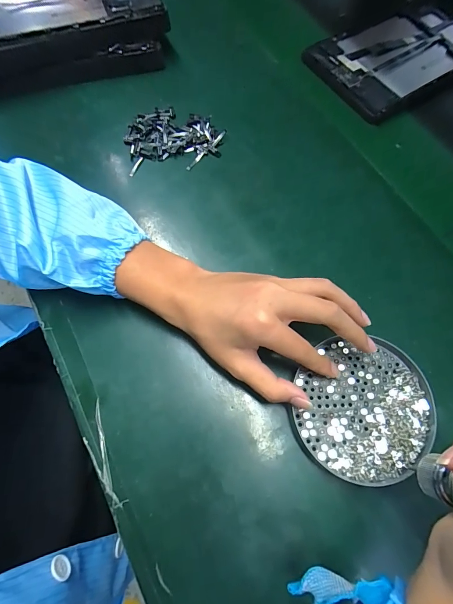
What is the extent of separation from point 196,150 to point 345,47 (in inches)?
11.45

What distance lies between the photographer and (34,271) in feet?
0.841

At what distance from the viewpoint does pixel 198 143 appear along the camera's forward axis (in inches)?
14.49

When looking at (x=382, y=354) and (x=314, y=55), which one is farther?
(x=314, y=55)

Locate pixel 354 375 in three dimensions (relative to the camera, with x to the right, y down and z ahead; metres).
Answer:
(0.109, 0.064, 0.258)

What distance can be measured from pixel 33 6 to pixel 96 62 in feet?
0.292

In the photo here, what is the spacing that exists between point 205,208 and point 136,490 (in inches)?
10.66

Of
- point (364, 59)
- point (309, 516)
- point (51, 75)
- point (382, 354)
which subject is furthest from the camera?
point (364, 59)

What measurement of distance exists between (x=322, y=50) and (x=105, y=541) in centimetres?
67.0

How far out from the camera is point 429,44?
447 millimetres

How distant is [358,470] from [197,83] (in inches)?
19.11

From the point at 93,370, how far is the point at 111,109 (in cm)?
32.1

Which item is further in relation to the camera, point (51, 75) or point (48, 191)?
point (51, 75)

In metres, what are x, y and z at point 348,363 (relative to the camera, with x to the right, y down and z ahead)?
(0.106, 0.054, 0.262)

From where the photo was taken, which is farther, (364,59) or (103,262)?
(364,59)

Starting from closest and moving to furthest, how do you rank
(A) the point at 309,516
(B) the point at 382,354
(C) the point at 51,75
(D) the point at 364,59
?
(A) the point at 309,516 < (B) the point at 382,354 < (C) the point at 51,75 < (D) the point at 364,59

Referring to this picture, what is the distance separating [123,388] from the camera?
0.269 m

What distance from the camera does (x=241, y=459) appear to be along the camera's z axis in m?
0.244

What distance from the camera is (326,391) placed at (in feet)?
0.827

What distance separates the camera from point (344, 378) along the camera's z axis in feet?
0.841

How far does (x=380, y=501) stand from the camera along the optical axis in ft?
0.766

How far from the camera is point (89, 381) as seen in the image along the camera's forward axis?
27.3 centimetres

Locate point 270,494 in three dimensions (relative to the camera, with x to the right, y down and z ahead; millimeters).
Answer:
(34, 148, 233)
